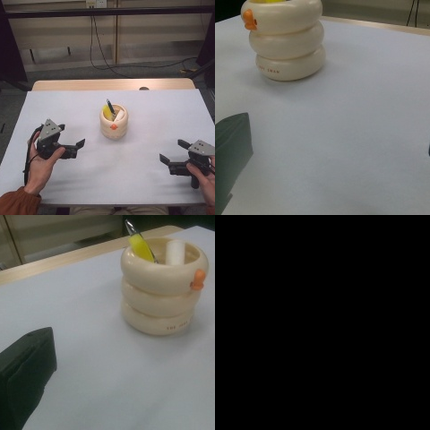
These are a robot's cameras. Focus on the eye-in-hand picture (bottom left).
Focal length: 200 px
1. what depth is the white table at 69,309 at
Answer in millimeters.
296 mm
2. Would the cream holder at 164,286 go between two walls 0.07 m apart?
no
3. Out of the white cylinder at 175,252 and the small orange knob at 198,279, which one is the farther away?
the white cylinder
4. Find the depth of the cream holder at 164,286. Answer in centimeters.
20.0 cm
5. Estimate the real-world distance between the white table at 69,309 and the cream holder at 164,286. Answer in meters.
0.158 m
